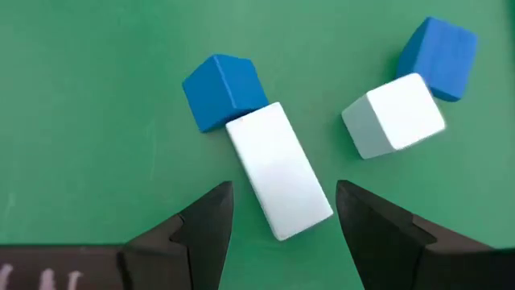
the pale cube at (395, 114) separation from fingertips:
0.059 m
gripper lateral delta to the blue cube at (224, 91):
0.026 m to the left
gripper-frame vertical shift to the blue cube at (224, 91):
0.037 m up
range to the pale bar at (280, 179) from gripper tips:
0.009 m
tool tip to the blue cube at (224, 91) along axis:
0.025 m
